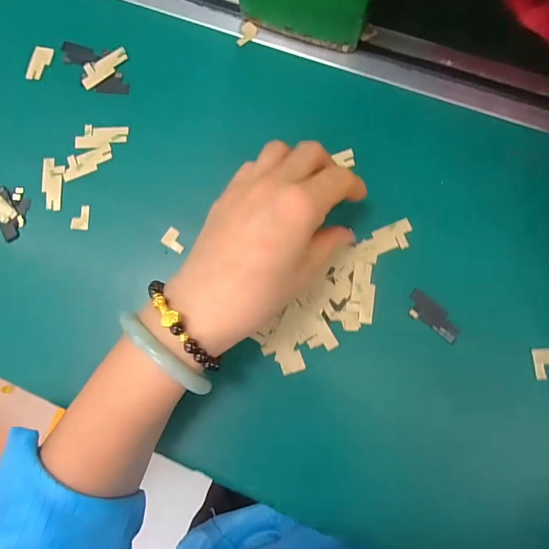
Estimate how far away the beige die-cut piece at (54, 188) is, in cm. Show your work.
Endpoints: (53, 158), (49, 210)
Actual size ≈ 3.9 cm
Apparent size = √((53 - 49)² + (210 - 158)²) = 52 px
Focal length ≈ 390 px
Depth = focal length × actual size / apparent size = 390 × 3.9 / 52 = 29.2 cm
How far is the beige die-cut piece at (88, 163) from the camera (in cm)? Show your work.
Endpoints: (64, 171), (112, 154)
Actual size ≈ 3.8 cm
Apparent size = √((112 - 64)² + (171 - 154)²) = 51 px
Depth = focal length × actual size / apparent size = 390 × 3.8 / 51 = 29.1 cm
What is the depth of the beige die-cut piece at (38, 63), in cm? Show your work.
Endpoints: (45, 47), (33, 80)
Actual size ≈ 2.8 cm
Apparent size = √((45 - 33)² + (80 - 47)²) = 35 px
Depth = focal length × actual size / apparent size = 390 × 2.8 / 35 = 31.2 cm
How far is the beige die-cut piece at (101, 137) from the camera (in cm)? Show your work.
Endpoints: (75, 137), (127, 137)
Actual size ≈ 3.9 cm
Apparent size = 127 - 75 = 52 px
Depth = focal length × actual size / apparent size = 390 × 3.9 / 52 = 29.2 cm
